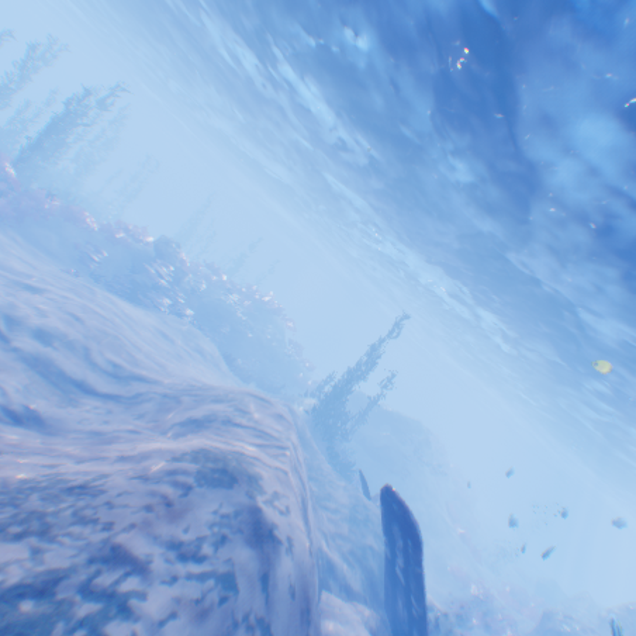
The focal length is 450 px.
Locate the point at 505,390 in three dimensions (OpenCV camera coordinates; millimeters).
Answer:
(20220, 7666, 46556)

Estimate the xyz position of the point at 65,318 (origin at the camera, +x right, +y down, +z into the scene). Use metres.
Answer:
(-6.92, -0.03, 13.43)

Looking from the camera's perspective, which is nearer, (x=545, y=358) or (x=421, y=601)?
(x=421, y=601)

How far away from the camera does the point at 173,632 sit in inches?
189

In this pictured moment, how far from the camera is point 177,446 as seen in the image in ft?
24.2

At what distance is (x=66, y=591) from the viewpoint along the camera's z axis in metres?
4.60

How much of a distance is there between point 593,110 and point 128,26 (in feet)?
116

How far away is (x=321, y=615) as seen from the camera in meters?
9.79

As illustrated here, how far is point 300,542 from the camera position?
270 inches

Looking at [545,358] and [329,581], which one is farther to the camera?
[545,358]

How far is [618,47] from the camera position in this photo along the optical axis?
7.14 m

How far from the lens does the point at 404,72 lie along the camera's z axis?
41.2 feet

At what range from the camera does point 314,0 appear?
42.6 ft

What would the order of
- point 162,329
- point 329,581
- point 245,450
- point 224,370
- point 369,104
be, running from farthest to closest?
point 224,370 → point 162,329 → point 369,104 → point 329,581 → point 245,450

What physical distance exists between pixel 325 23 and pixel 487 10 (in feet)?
21.4

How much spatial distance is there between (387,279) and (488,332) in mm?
13561

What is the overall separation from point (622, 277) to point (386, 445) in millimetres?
20768

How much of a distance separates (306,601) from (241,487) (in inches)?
71.0

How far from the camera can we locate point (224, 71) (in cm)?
2531

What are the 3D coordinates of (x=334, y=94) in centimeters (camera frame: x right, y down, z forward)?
(70, -882, 1735)

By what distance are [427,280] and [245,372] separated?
14.0 metres

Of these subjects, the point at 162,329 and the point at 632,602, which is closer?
the point at 162,329

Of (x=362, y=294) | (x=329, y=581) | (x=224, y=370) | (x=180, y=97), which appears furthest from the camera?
(x=362, y=294)
